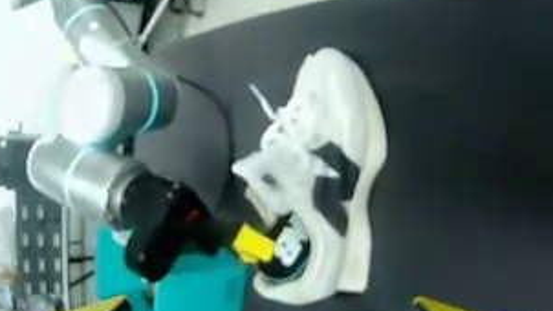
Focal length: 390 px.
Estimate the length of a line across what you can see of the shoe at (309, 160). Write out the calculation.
Real size ≈ 27.7 cm
Opposite edges: (309, 55), (309, 302)
Apparent size = 302 - 55 = 247 px
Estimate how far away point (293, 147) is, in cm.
38.7
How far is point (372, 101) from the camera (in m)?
0.402
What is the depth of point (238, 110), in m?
0.653
